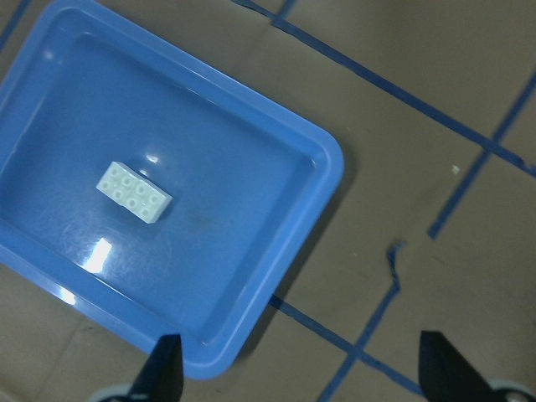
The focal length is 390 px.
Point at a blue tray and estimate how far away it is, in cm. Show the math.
Pixel: (97, 92)
Opposite edges: (69, 303), (208, 66)
Size in the image = sqrt((208 - 69)**2 + (303 - 66)**2) = 275 px
Real size ~ 26.3 cm
Depth = focal length * real size / size in the image = 390 * 26.3 / 275 = 37.3 cm
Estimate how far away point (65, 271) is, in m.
0.393
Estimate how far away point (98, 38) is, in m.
0.400
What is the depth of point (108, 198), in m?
0.402
